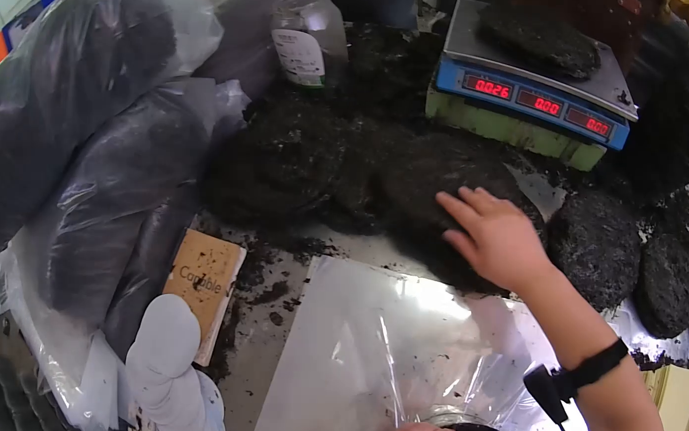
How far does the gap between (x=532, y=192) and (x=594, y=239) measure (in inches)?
5.65

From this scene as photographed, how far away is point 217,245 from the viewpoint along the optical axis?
1.603ft

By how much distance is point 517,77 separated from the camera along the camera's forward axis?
374 millimetres

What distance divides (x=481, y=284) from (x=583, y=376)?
0.21 m

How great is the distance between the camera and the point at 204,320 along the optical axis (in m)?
0.43

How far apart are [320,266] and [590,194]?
1.559 ft

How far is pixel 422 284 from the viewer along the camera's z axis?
0.42 metres

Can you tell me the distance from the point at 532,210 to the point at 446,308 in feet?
0.69

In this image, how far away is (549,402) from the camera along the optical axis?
0.21 m

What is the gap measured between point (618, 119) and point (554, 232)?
23.0cm

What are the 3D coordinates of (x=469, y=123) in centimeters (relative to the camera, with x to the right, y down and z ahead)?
(22.7, -17.6, 51.9)

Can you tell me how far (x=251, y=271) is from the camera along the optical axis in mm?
480

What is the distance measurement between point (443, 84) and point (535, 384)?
42.7cm

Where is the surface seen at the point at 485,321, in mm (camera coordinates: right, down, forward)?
(194, 147, 378)

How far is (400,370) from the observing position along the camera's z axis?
1.149 feet

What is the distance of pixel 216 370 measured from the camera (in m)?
0.42

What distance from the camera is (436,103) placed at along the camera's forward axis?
0.52 metres

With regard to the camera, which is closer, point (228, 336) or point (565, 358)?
point (565, 358)

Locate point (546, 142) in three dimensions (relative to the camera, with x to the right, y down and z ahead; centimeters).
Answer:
(36.7, -14.3, 46.7)

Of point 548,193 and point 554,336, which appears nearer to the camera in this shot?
point 554,336
